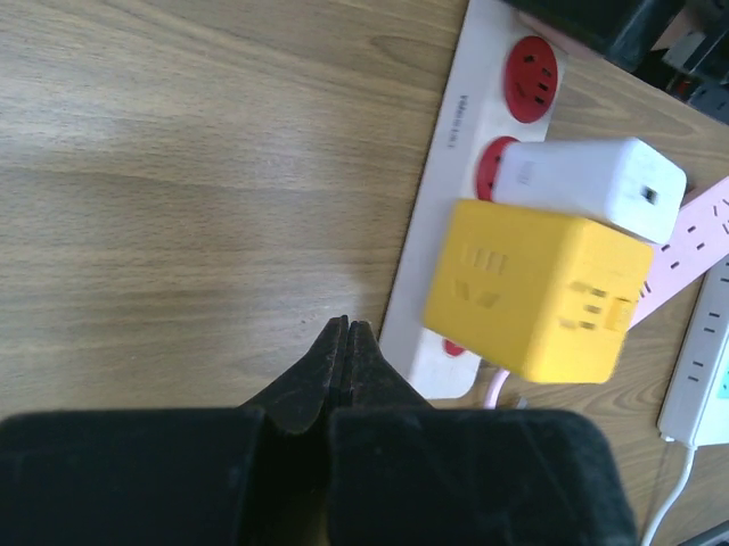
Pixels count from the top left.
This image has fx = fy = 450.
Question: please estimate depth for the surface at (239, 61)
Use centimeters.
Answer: 17.2 cm

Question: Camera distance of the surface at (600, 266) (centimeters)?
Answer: 15.7 cm

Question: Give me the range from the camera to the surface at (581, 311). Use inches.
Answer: 6.2 in

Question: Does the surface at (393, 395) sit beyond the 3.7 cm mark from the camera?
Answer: yes

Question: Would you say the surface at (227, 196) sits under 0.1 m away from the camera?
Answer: no

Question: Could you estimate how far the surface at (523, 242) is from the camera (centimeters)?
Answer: 15.6 cm

